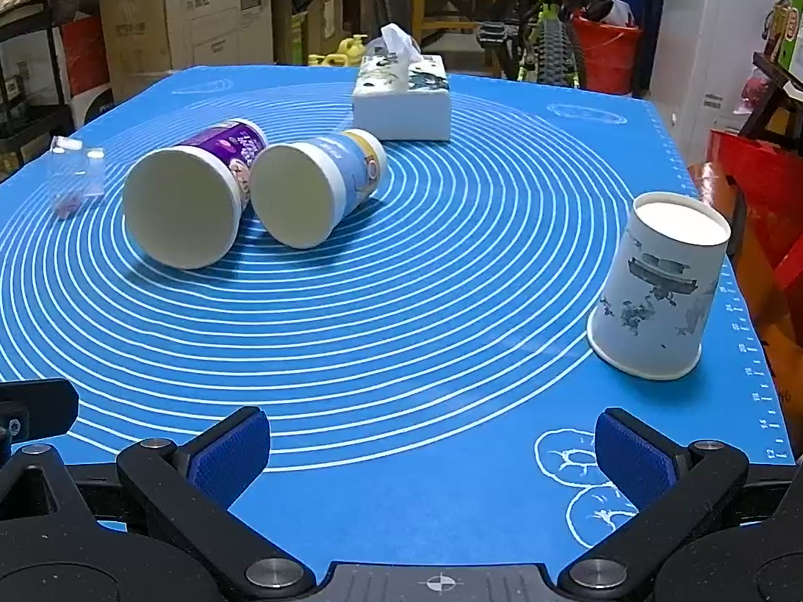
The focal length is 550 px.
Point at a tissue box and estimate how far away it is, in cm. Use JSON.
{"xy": [415, 111], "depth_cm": 48.1}
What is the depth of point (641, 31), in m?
1.970
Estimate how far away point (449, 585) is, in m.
0.056
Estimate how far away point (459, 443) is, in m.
0.236
